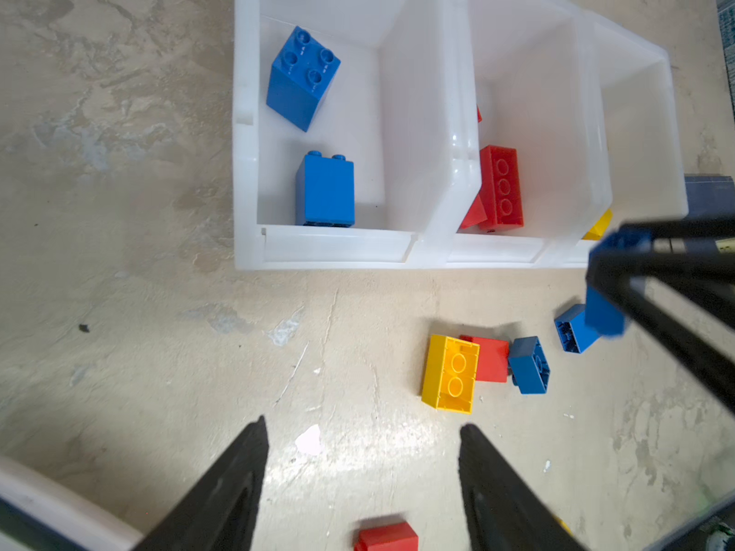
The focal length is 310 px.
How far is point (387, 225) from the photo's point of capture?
9.39 inches

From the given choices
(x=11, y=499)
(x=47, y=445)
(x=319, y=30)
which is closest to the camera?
(x=11, y=499)

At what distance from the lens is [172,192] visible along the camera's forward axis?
0.611 ft

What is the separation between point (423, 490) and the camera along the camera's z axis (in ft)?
0.784

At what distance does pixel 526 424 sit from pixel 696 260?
0.219 m

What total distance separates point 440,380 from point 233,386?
139 millimetres

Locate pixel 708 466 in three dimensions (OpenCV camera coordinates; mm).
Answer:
(419, 219, 393)

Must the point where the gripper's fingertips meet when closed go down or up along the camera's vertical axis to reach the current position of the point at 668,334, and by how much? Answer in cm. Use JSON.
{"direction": "up", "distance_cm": 2.6}

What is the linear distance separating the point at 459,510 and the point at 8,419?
11.34 inches

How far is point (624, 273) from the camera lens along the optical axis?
0.431 ft

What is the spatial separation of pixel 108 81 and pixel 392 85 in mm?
181

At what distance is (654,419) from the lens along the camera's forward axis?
0.359 m

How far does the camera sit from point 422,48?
0.628 feet

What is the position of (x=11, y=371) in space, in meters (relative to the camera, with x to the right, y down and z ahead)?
(-0.178, 0.045, 0.153)

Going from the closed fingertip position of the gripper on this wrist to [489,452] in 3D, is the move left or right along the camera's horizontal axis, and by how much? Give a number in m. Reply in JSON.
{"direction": "right", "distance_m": 0.033}

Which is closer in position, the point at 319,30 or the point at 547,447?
the point at 319,30

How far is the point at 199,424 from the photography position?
0.604 feet

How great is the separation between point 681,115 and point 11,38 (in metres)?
0.710

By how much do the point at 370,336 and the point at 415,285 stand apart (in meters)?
0.053

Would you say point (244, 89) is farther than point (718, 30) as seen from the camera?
No

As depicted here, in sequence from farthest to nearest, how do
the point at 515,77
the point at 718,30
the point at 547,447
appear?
the point at 718,30 > the point at 547,447 > the point at 515,77

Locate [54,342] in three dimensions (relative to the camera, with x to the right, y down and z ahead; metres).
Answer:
(-0.164, 0.033, 0.160)

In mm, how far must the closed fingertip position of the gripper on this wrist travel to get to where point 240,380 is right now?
126

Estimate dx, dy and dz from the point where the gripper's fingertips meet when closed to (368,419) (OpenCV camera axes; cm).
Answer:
(0.2, 4.9, 13.0)

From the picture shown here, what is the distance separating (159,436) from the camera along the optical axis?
0.576 ft

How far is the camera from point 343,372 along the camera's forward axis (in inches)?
8.70

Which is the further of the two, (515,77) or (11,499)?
(515,77)
